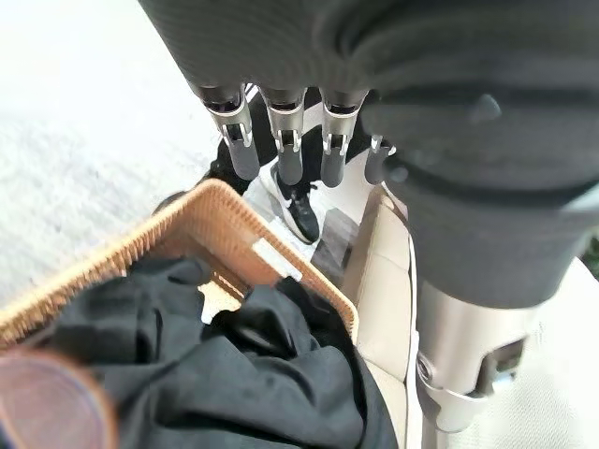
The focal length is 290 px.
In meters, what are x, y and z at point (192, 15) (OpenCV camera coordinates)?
(-0.025, -0.049, 0.064)

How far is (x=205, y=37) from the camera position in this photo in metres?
0.07

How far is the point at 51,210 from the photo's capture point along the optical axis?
17.98 inches

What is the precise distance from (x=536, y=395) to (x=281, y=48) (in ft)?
1.25

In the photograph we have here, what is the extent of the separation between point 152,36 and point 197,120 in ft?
1.24

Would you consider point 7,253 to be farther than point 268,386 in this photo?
Yes

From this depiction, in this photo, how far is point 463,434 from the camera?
0.961 feet

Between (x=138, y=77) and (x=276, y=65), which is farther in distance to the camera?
(x=138, y=77)

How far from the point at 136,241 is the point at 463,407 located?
0.28m

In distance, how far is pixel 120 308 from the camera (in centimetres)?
21.5

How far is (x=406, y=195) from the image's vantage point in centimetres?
6.3

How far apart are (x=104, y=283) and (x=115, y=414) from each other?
0.10 meters

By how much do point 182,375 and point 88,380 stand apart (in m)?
0.06

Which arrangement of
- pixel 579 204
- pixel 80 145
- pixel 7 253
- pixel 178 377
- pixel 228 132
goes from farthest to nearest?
1. pixel 80 145
2. pixel 7 253
3. pixel 178 377
4. pixel 228 132
5. pixel 579 204

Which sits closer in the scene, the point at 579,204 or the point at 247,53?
the point at 579,204

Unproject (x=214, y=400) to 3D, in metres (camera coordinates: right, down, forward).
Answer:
(-0.061, 0.107, 0.194)

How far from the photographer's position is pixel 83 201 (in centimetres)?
49.6

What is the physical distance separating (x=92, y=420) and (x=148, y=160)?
1.891 feet

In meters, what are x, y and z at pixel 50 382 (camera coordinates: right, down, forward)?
(-0.167, 0.093, 0.188)

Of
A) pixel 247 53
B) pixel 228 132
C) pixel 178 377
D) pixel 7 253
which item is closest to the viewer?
pixel 247 53

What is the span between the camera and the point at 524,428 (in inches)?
10.66

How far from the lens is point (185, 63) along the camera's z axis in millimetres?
82

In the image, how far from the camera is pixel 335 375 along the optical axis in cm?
26.8
